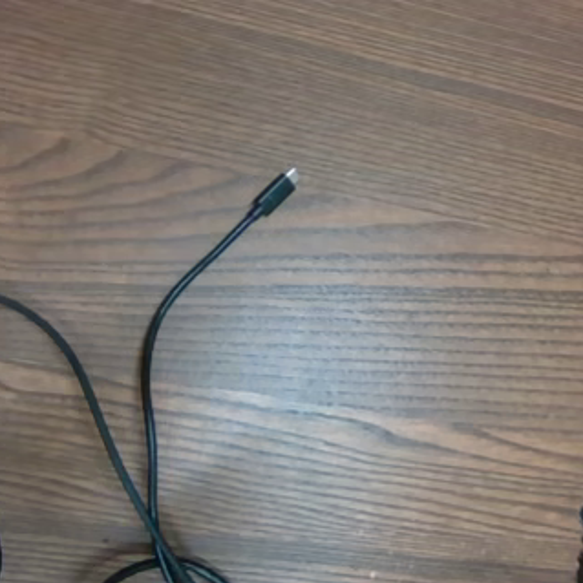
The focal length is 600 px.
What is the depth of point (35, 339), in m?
0.296
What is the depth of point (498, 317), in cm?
35.1
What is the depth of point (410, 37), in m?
0.369
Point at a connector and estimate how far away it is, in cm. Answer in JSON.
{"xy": [275, 192], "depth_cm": 33.3}
